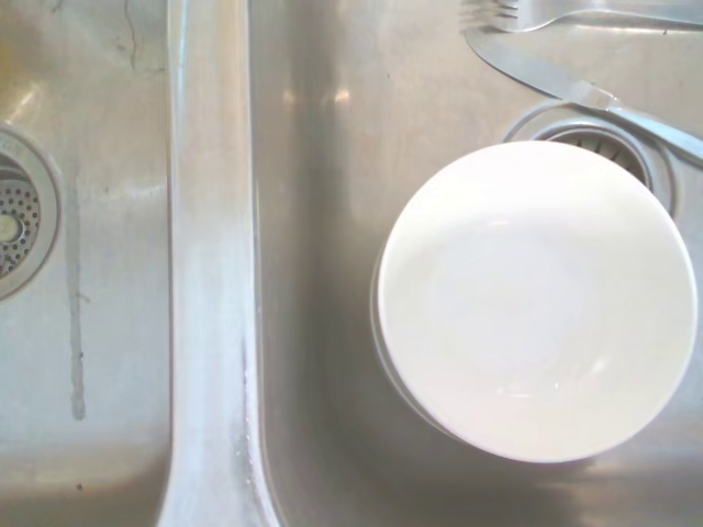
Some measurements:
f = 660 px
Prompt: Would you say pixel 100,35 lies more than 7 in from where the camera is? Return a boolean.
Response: true

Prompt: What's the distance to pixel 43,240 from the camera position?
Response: Maybe 43 cm.

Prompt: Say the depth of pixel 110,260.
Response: That's 43 cm.

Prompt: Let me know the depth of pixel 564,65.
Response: 44 cm, roughly.

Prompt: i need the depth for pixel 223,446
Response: It's 21 cm away.

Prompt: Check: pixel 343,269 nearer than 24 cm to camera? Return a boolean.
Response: false

